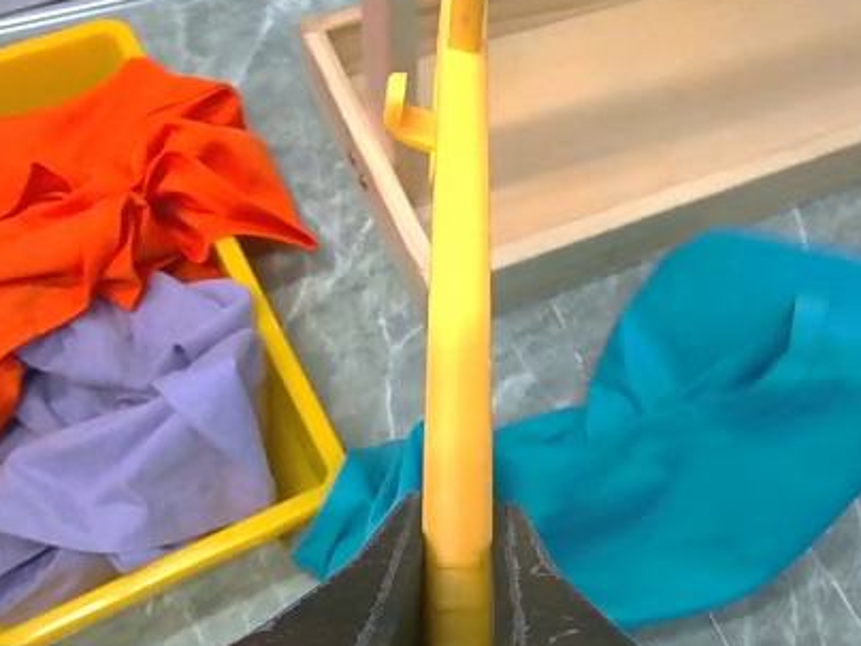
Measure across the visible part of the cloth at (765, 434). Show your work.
Real size ≈ 17.5 cm
Opposite edges: (632, 301), (841, 511)
Size in pixels = √((841 − 632)² + (511 − 301)²) = 296 px
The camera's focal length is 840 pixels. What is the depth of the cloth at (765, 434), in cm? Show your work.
Distance from the camera = focal length × real size / size in pixels = 840 × 17.5 / 296 = 49.7 cm
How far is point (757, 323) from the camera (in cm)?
47.6
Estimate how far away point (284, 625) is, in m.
0.09
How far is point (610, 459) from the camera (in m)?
0.45
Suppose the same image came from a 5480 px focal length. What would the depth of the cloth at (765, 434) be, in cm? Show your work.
Distance from the camera = focal length × real size / size in pixels = 5480 × 17.5 / 296 = 324.0 cm
